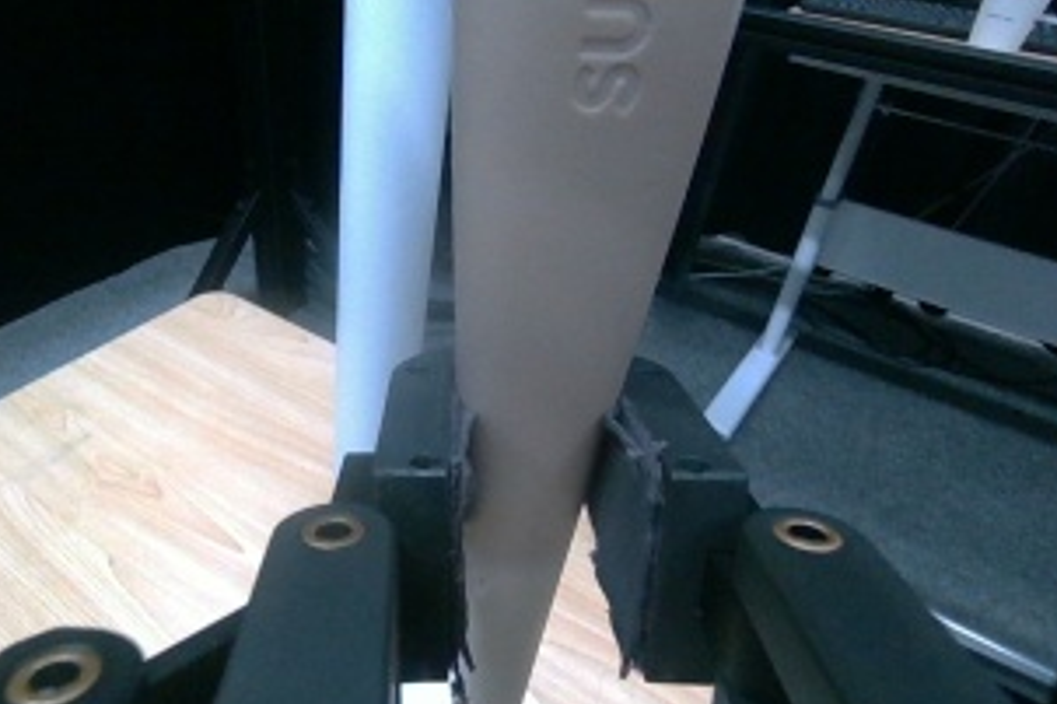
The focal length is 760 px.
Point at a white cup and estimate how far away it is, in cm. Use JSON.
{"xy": [1016, 8], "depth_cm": 87.9}
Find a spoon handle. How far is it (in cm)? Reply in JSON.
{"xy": [568, 225], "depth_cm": 7.2}
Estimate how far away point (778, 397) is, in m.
1.54
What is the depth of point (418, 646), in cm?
8.1
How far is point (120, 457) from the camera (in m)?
0.51
